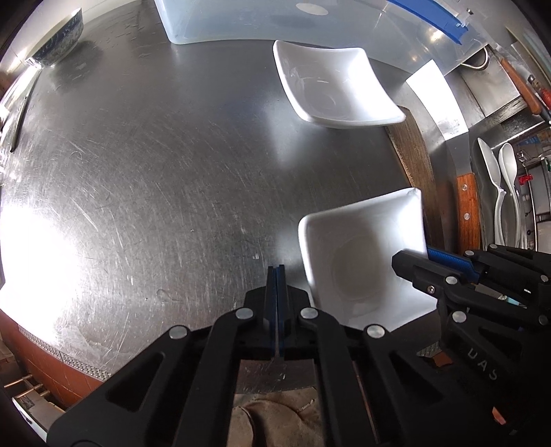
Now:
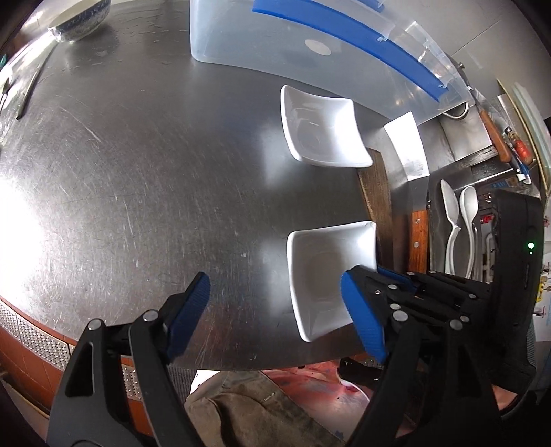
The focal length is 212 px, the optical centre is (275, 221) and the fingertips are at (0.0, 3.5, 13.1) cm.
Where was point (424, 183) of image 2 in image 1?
[464, 141]
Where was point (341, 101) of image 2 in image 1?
[350, 51]
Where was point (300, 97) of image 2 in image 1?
[299, 53]
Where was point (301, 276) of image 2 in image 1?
[326, 272]
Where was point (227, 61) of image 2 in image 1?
[212, 36]
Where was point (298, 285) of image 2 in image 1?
[322, 285]
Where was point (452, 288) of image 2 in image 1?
[520, 268]
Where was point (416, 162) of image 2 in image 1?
[451, 117]
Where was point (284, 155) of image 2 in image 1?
[292, 124]
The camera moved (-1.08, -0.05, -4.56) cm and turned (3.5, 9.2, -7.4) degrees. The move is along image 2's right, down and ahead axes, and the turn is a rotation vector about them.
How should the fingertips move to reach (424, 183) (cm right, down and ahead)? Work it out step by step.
Match in image 1: (464, 141)
Lens distortion: too large to triangulate
Estimated depth ~ 23.6 cm
Right of the camera ~ 20.5 cm
Down from the camera ~ -5.2 cm
From the fingertips = (right, down, depth) - fingertips = (20.5, -5.2, 23.6) - (0.0, 3.5, 13.1) = (20.5, -8.7, 10.5) cm
Between the fingers? no
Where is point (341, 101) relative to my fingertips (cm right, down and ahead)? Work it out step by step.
Match in image 1: (350, 51)
Lens distortion: too large to triangulate
Estimated depth ~ 19.5 cm
Right of the camera ~ 7.0 cm
Down from the camera ~ -12.9 cm
From the fingertips = (right, down, depth) - fingertips = (7.0, -12.9, 19.5) - (0.0, 3.5, 13.1) = (7.0, -16.4, 6.4) cm
Between the fingers? no
